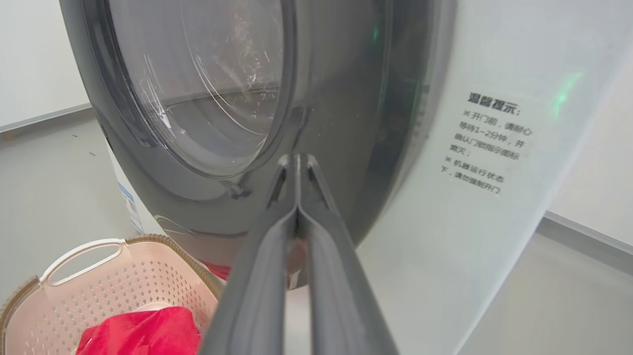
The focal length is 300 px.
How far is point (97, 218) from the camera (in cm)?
60.3
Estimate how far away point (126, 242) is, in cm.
38.8
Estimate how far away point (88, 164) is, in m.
0.81
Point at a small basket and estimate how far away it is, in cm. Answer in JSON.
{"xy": [148, 277], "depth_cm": 38.9}
